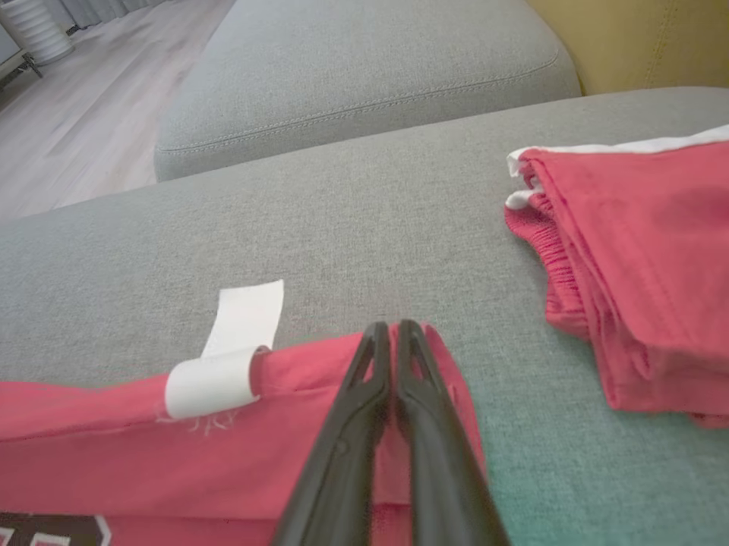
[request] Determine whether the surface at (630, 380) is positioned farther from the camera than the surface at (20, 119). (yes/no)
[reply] No
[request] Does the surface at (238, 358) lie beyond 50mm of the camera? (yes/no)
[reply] Yes
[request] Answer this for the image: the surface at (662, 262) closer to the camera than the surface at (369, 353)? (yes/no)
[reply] No
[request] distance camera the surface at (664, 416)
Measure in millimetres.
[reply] 125mm
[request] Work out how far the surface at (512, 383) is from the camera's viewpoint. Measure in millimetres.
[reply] 144mm
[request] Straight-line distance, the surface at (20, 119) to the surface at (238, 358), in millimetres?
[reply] 2557mm
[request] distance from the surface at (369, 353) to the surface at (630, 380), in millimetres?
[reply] 97mm
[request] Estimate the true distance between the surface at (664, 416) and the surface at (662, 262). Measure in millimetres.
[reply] 57mm
